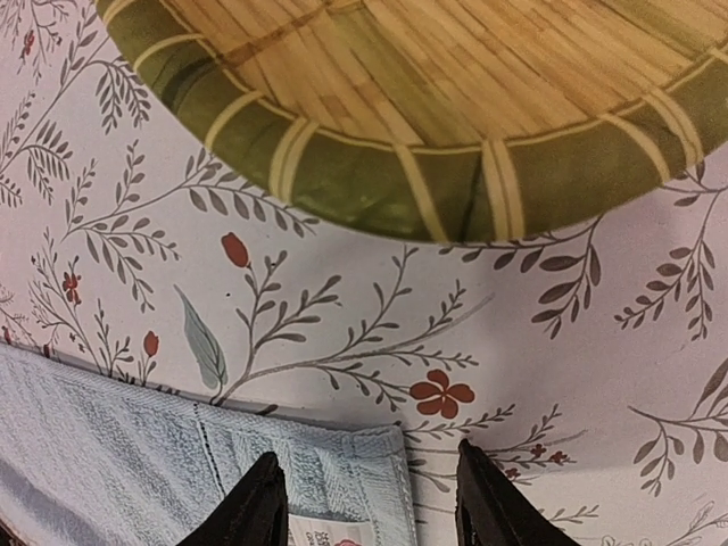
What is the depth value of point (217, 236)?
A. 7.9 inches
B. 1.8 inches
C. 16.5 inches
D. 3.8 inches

D

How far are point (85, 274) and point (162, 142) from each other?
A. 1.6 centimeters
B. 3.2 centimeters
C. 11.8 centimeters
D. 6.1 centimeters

D

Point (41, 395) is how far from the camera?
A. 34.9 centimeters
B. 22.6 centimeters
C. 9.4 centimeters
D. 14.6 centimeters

D

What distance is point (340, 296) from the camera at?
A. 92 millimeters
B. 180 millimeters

A

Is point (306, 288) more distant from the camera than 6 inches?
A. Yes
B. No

B

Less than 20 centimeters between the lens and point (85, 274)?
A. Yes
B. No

A

